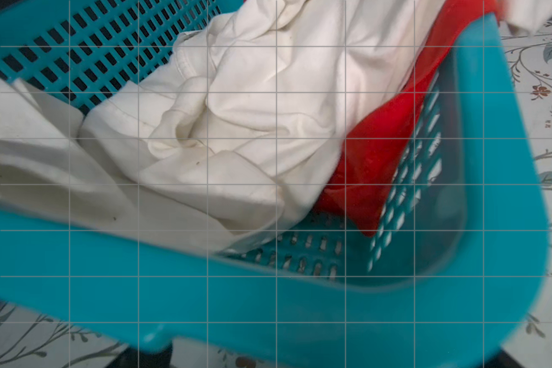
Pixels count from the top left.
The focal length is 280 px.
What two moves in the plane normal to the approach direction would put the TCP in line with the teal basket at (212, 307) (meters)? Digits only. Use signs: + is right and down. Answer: -0.016, -0.047
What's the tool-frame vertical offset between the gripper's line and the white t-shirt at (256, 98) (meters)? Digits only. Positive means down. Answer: -0.049
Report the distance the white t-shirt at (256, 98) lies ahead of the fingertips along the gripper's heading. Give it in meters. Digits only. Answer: 0.115
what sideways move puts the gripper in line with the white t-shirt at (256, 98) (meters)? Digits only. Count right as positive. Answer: -0.031
